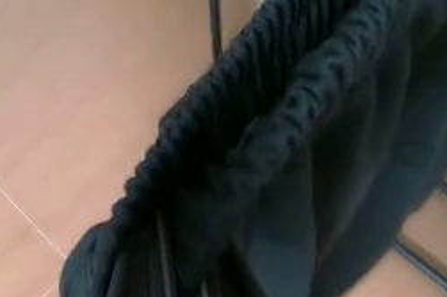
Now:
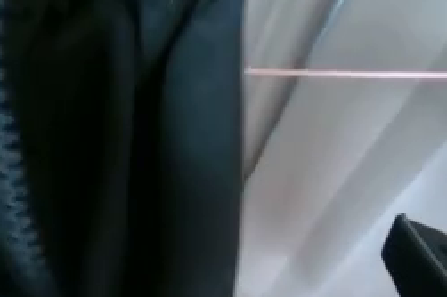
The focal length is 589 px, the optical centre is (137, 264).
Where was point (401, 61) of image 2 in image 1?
out of view
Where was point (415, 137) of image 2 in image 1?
out of view
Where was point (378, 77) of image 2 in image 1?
out of view
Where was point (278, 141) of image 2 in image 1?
out of view
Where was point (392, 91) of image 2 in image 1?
out of view
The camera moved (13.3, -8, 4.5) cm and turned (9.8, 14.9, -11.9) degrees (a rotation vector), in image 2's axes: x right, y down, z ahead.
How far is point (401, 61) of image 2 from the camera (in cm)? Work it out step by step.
Match in image 1: out of view, so can't triangulate
Depth ≈ 70.1 cm
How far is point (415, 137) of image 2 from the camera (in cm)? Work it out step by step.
Match in image 1: out of view, so can't triangulate
Depth ≈ 72.9 cm
